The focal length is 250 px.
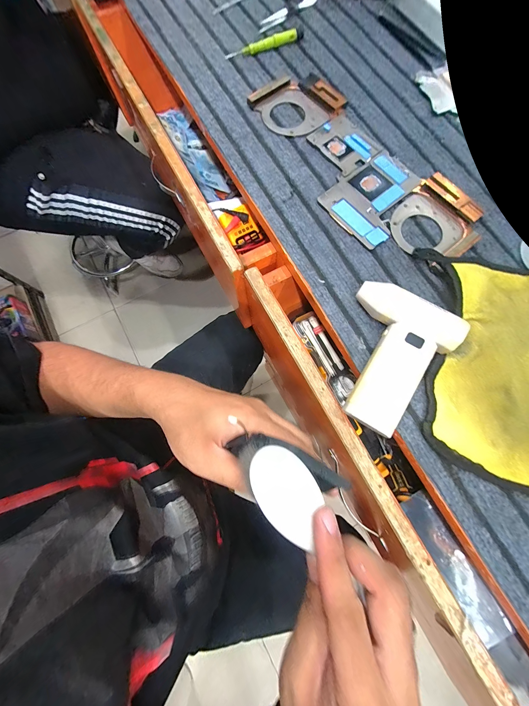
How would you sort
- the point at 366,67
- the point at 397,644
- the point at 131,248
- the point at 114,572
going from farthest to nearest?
the point at 131,248, the point at 366,67, the point at 114,572, the point at 397,644

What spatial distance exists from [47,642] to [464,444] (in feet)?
1.16

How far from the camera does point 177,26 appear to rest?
40.3 centimetres

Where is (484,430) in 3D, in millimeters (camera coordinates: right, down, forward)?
(218, 76, 248)

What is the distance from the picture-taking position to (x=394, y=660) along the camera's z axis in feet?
0.43

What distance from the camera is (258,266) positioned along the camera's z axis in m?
0.34

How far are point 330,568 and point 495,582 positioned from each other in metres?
0.20

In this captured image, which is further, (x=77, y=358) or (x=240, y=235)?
(x=240, y=235)

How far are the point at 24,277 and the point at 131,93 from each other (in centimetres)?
121.9

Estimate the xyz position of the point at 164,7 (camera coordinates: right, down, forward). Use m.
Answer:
(-0.164, -0.569, 0.412)

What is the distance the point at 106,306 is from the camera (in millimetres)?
1129

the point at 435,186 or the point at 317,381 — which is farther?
the point at 435,186

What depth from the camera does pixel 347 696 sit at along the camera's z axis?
0.12 m

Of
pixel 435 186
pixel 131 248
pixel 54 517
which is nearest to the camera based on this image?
pixel 54 517

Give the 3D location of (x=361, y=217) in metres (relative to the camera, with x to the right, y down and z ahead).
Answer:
(0.119, -0.165, 0.305)

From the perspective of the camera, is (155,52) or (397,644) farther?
(155,52)

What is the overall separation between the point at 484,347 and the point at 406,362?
8.4cm

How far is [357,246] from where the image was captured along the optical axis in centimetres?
30.2

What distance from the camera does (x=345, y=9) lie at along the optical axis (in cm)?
40.4

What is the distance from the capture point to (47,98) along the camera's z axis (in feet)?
2.33

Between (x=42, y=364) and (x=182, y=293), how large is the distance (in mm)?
920

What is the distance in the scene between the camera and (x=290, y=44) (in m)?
0.38

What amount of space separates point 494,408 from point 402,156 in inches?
13.03
